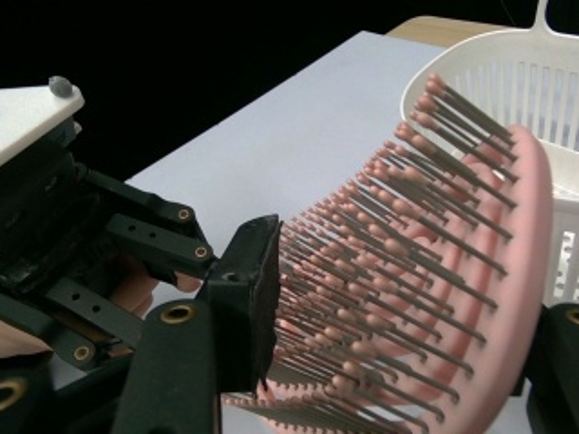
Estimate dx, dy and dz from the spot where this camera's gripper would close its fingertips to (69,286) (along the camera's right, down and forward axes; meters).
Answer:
(-0.105, 0.022, 0.053)

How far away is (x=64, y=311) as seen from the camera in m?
0.165

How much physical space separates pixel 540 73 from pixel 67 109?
9.50 inches

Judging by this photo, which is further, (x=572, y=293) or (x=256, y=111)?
(x=256, y=111)

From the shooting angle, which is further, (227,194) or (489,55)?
(227,194)

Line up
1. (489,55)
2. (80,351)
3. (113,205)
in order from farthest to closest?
1. (489,55)
2. (113,205)
3. (80,351)

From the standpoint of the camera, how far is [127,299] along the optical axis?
0.681 ft

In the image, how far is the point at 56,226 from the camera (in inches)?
6.79

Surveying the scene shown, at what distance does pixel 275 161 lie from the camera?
1.306 feet

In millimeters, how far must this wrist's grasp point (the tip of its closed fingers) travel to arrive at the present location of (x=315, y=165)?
264

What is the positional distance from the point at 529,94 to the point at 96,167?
960 millimetres

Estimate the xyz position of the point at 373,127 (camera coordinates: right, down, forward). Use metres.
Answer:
(0.082, -0.086, 0.374)

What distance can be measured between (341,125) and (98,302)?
0.299 metres

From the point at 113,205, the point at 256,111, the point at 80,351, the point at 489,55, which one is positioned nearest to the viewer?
the point at 80,351

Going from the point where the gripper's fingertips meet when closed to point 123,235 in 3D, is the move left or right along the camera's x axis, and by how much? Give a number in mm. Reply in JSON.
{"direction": "left", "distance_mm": 90}

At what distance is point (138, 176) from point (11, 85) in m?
0.556

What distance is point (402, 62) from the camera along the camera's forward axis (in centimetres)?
44.0

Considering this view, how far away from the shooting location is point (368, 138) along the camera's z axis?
366 millimetres

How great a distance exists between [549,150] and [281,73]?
0.934 meters

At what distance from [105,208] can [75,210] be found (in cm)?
1.2

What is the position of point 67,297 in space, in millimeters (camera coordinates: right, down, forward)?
(-87, 32, 162)

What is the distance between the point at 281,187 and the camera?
0.367 metres

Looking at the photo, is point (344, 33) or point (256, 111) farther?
point (344, 33)

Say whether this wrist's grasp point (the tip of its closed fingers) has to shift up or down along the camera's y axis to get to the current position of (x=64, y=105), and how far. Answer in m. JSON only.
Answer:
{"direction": "up", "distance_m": 0.044}

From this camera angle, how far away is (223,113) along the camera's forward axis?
106.4 cm

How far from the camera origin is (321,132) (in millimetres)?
402

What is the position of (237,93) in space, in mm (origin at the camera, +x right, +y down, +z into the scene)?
(-135, -330, 1057)
